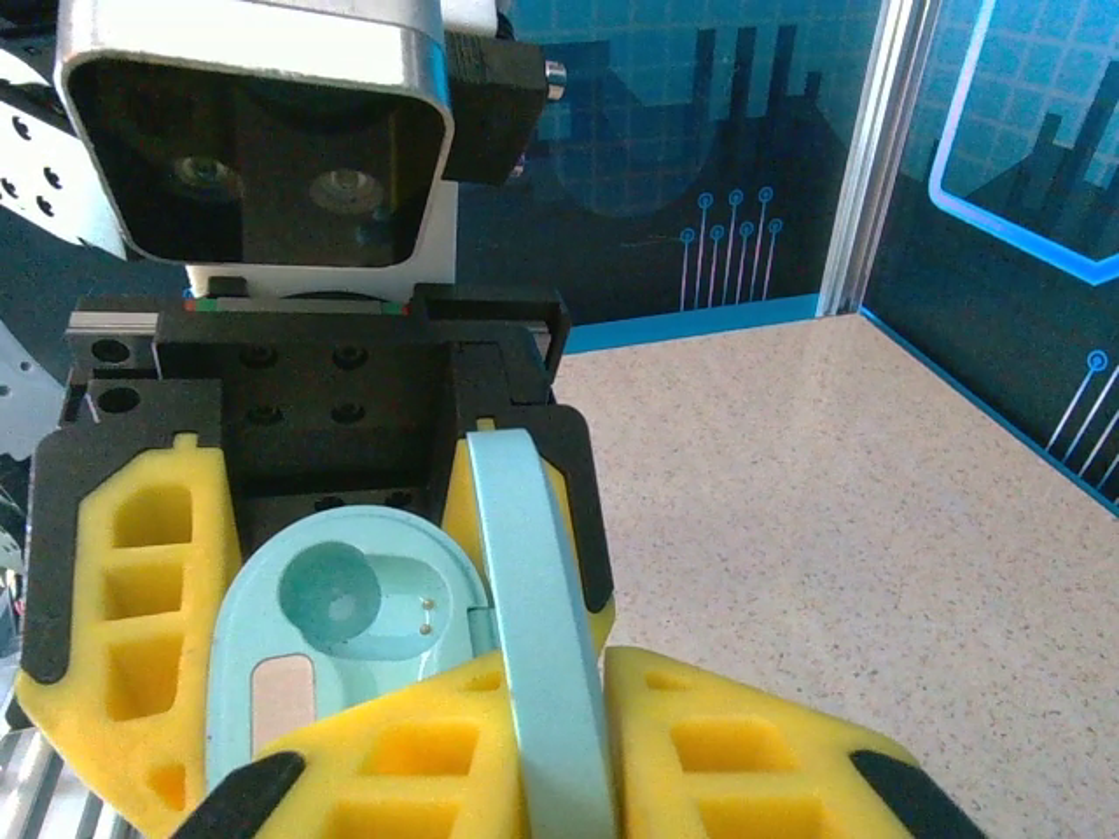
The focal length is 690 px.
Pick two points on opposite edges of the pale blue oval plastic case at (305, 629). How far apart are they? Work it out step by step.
Actual span ≈ 3.9 cm
Endpoints: (210, 677), (462, 552)
Span in the image = √((462 - 210)² + (677 - 552)²) = 281 px
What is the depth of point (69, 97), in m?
0.073
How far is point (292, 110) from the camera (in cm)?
8.0
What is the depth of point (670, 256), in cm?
80.5
